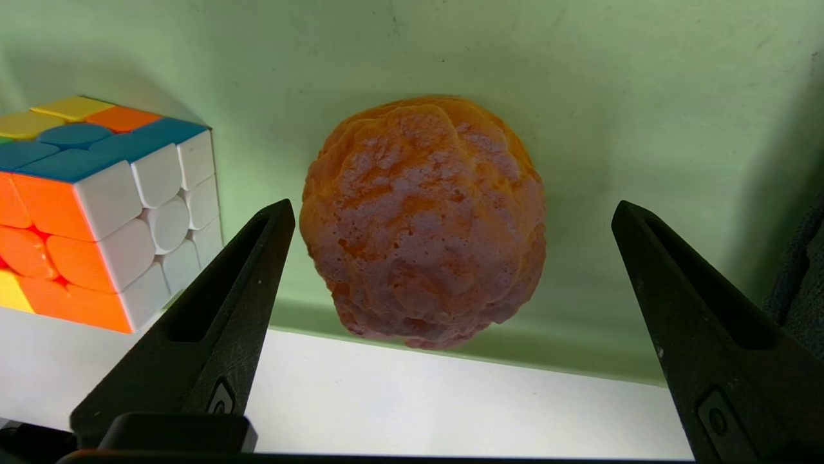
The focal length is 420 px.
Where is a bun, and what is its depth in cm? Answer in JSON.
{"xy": [425, 220], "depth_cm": 8.9}
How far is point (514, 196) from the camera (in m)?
0.099
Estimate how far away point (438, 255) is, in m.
0.091
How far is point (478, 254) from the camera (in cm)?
9.2
